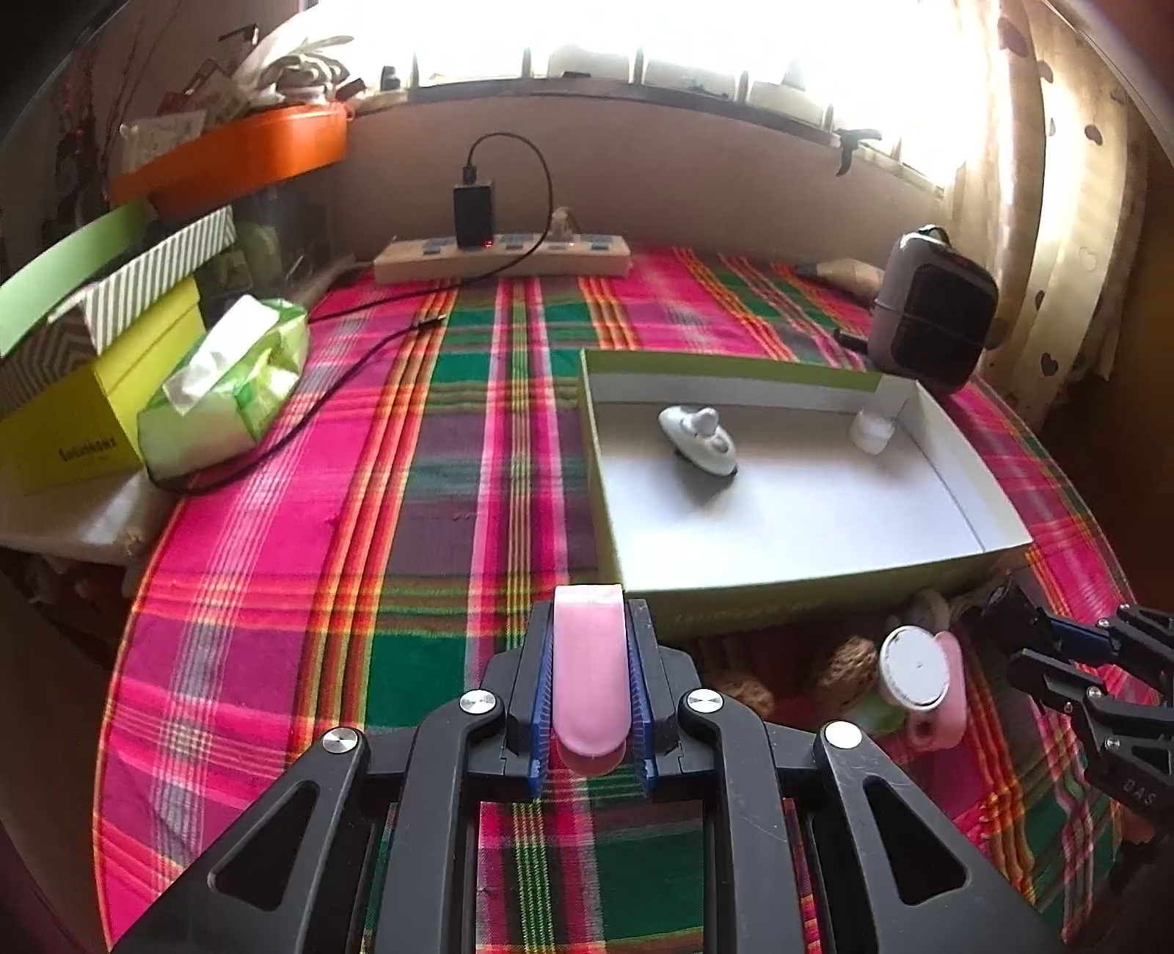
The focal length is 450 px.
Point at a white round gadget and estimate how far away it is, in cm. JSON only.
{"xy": [695, 432], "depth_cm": 20.7}
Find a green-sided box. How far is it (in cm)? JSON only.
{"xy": [817, 525], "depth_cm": 20.3}
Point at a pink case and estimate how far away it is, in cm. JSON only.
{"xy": [593, 700], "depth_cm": 9.6}
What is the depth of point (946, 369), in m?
0.297
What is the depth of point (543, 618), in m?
0.109
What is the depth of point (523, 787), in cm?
6.6
